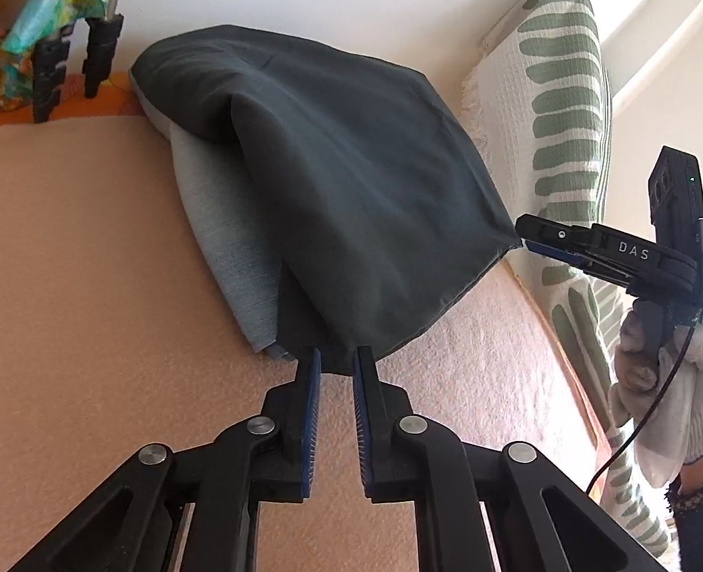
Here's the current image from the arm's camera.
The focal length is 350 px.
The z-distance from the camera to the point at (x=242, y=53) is 20.6 centimeters.
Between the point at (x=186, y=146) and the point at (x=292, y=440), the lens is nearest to the point at (x=292, y=440).
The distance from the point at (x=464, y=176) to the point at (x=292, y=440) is 24.1 centimeters.
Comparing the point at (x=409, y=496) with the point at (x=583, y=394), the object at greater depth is the point at (x=583, y=394).
